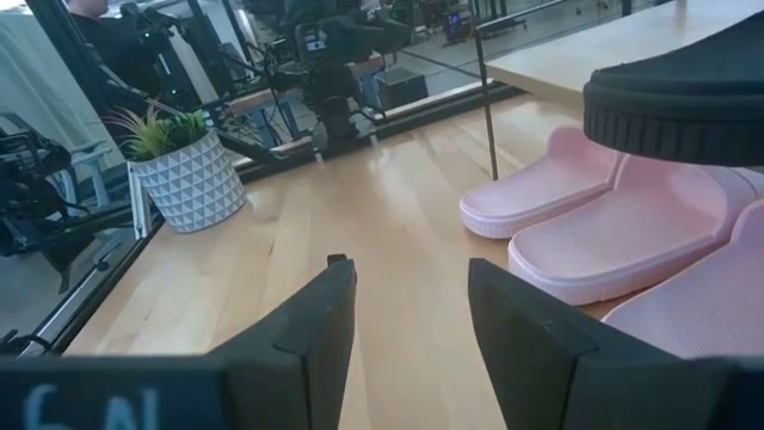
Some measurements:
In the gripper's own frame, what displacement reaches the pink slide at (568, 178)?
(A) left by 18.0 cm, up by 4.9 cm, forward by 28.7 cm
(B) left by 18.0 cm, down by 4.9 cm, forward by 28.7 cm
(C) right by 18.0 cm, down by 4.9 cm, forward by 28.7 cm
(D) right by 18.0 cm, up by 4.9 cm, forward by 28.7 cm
(C) right by 18.0 cm, down by 4.9 cm, forward by 28.7 cm
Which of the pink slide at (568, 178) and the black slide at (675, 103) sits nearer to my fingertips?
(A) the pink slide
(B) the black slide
(B) the black slide
